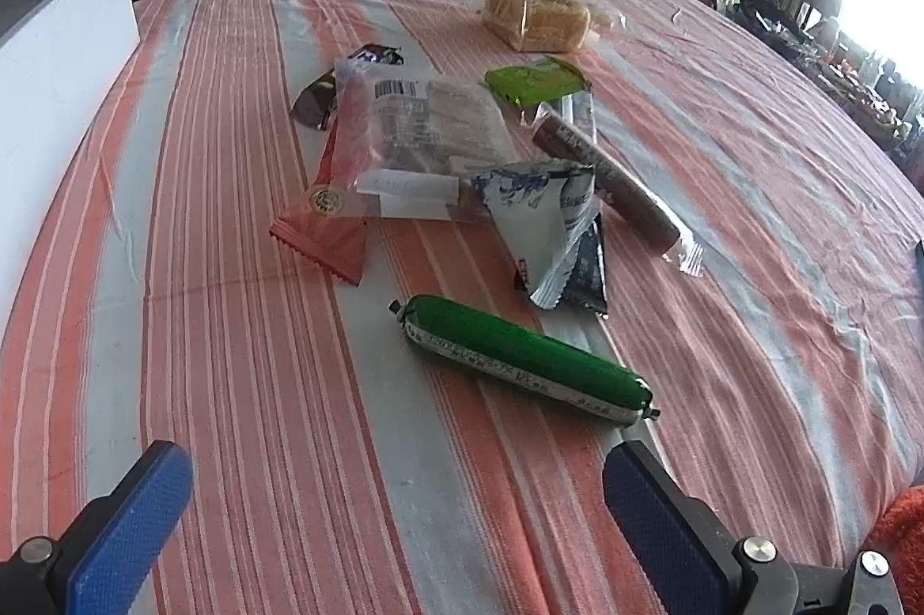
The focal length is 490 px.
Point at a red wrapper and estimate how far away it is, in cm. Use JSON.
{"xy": [335, 194], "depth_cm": 20.3}
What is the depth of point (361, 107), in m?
0.240
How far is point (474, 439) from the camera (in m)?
0.169
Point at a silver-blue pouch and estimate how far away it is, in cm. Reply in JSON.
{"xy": [546, 226], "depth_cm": 17.8}
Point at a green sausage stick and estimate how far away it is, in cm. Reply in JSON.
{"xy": [525, 358], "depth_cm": 16.6}
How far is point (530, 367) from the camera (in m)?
0.165
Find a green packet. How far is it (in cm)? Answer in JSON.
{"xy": [535, 81], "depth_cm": 28.9}
